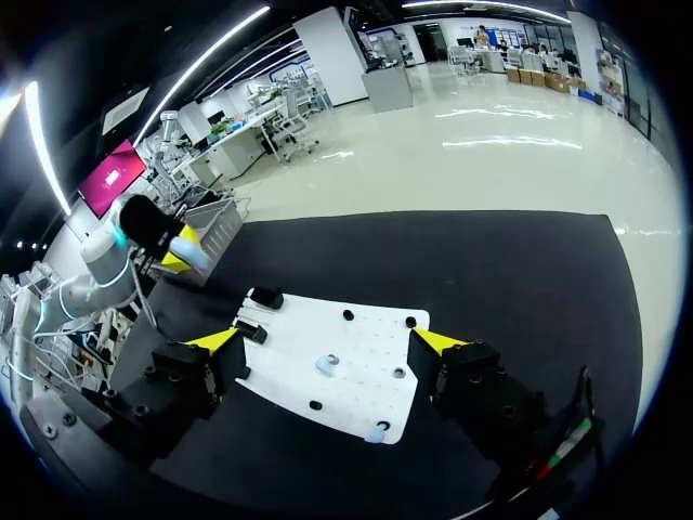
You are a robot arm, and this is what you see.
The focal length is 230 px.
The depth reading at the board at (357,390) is 0.22 metres.
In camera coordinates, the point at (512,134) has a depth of 1.64 metres.
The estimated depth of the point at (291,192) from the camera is 2.37 metres.
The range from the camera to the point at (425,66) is 4.16 metres.
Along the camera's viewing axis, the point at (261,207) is 2.41 metres out.
